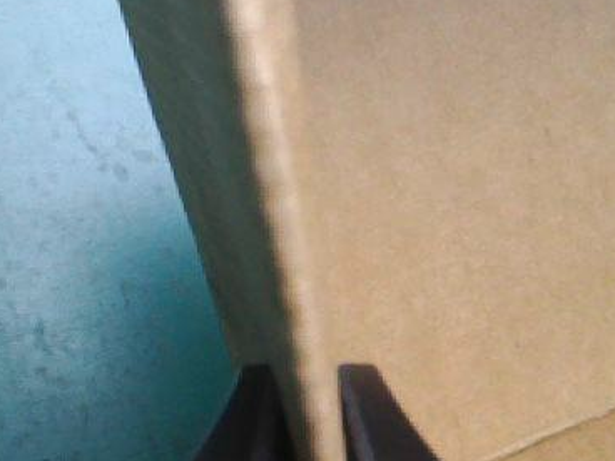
**Question:** Can you tell how far the spot at pixel (19,243) is from the camera?
**Answer:** approx. 0.300 m

**Question:** Can you tell how far the spot at pixel (17,318) is from the camera?
**Answer:** approx. 0.294 m

**Question:** Can you tell how far the spot at pixel (86,329) is from the camera?
**Answer:** approx. 0.299 m

**Question:** Can you tell how far the spot at pixel (81,174) is from the camera?
**Answer:** approx. 0.312 m

**Question:** Can you tell how far the spot at pixel (49,323) is from the camera?
**Answer:** approx. 0.297 m

**Question:** Can you tell how far the spot at pixel (111,202) is from the camera?
**Answer:** approx. 0.312 m

